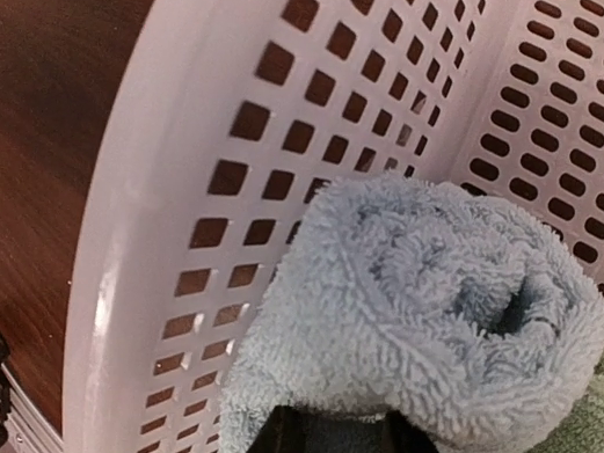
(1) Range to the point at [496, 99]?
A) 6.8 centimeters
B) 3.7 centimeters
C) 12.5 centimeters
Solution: C) 12.5 centimeters
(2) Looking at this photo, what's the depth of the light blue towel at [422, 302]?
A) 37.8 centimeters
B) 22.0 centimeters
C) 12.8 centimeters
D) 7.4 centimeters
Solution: D) 7.4 centimeters
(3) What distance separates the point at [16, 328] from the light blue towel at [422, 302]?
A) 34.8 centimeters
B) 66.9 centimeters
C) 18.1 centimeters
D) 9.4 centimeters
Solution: A) 34.8 centimeters
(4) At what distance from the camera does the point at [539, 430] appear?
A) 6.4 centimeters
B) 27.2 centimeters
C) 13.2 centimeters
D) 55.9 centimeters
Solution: A) 6.4 centimeters
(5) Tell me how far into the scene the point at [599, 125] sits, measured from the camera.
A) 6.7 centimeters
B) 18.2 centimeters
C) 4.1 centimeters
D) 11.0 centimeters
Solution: D) 11.0 centimeters
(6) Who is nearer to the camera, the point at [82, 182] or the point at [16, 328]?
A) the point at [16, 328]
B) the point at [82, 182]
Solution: B) the point at [82, 182]
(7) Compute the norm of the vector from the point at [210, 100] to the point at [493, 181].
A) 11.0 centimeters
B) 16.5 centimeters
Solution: A) 11.0 centimeters
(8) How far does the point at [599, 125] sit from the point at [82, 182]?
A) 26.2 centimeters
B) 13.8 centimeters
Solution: A) 26.2 centimeters
